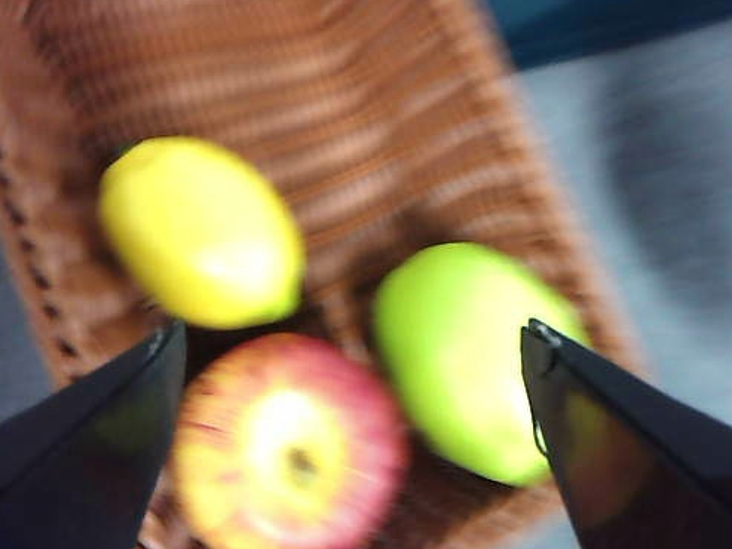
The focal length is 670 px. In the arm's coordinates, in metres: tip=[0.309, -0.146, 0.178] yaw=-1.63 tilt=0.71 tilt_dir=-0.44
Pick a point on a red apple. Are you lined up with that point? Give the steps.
Red apple: at (290, 445)
Going straight down, the gripper lands at: (268, 388)
Offset right in the image ≈ 0.007 m
Offset up in the image ≈ -0.017 m
Image right, in the arm's axes = (cos(yaw), sin(yaw)) = (cos(-1.63), sin(-1.63)) = (-0.059, -0.998)
Image up, in the arm's axes = (-sin(yaw), cos(yaw)) = (0.998, -0.059)
Move = offset right × image right + offset up × image up = 0.007 × (-0.059, -0.998) + (-0.017) × (0.998, -0.059) = (-0.017, -0.006) m
Target = tip + move = (0.309, -0.146) + (-0.017, -0.006) = (0.292, -0.152) m
Length of the move = √((-0.017)² + (-0.006)²) = 0.018 m
Lined up (within 0.02 m)? 0.018 < 0.02, so yes
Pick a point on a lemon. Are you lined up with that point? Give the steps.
Lemon: at (201, 232)
Going straight down, the gripper lands at: (268, 388)
Offset right in the image ≈ -0.022 m
Offset up in the image ≈ 0.052 m
Image right, in the arm's axes = (cos(yaw), sin(yaw)) = (cos(-1.63), sin(-1.63)) = (-0.059, -0.998)
Image up, in the arm's axes = (-sin(yaw), cos(yaw)) = (0.998, -0.059)
Move = offset right × image right + offset up × image up = -0.022 × (-0.059, -0.998) + 0.052 × (0.998, -0.059) = (0.053, 0.019) m
Target = tip + move = (0.309, -0.146) + (0.053, 0.019) = (0.362, -0.127) m
Length of the move = √(0.053² + 0.019²) = 0.056 m
Lined up (within 0.02 m)? 0.056 ≥ 0.02, so no
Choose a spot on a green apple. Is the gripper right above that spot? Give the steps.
Green apple: at (462, 353)
Going straight down, the gripper lands at: (268, 388)
Offset right in the image ≈ 0.066 m
Offset up in the image ≈ 0.012 m
Image right, in the arm's axes = (cos(yaw), sin(yaw)) = (cos(-1.63), sin(-1.63)) = (-0.059, -0.998)
Image up, in the arm's axes = (-sin(yaw), cos(yaw)) = (0.998, -0.059)
Move = offset right × image right + offset up × image up = 0.066 × (-0.059, -0.998) + 0.012 × (0.998, -0.059) = (0.008, -0.067) m
Target = tip + move = (0.309, -0.146) + (0.008, -0.067) = (0.317, -0.213) m
Length of the move = √(0.008² + (-0.067)²) = 0.067 m
Lined up (within 0.02 m)? 0.067 ≥ 0.02, so no
